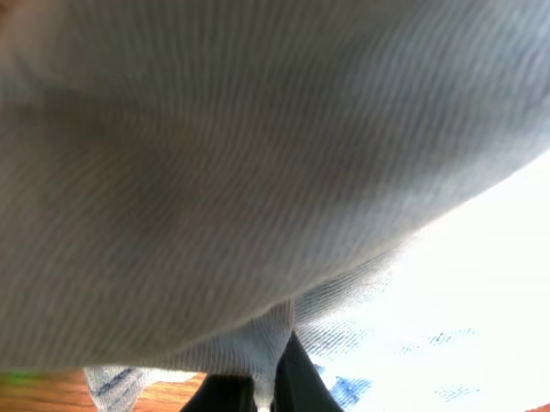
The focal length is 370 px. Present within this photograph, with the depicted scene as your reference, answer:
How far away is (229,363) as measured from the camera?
0.226ft

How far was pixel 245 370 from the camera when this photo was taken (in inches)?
2.66

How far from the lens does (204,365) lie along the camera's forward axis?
0.250ft

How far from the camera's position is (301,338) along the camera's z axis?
10.0 cm

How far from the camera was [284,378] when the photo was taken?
0.211 feet
